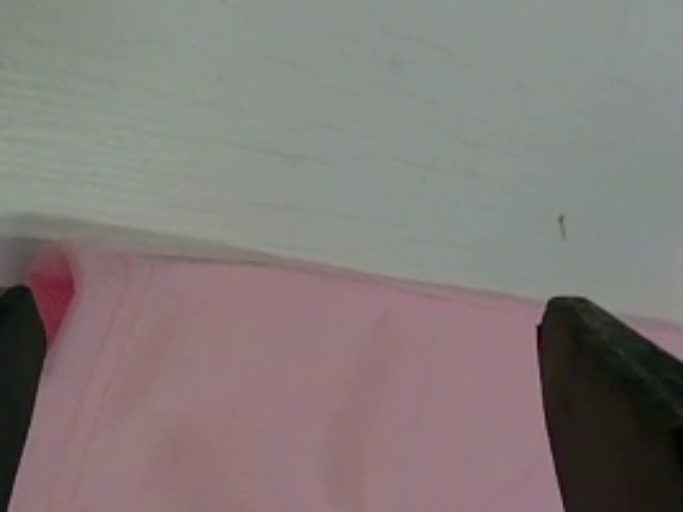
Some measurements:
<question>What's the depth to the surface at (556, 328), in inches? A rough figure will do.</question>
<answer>6 inches</answer>
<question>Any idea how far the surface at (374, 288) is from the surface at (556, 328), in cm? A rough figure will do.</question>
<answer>13 centimeters</answer>
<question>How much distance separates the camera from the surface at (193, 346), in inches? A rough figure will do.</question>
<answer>9 inches</answer>
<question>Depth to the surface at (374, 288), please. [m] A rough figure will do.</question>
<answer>0.27 meters</answer>
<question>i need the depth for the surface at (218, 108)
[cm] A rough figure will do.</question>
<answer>22 centimeters</answer>
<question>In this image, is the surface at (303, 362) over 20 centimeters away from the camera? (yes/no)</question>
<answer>yes</answer>
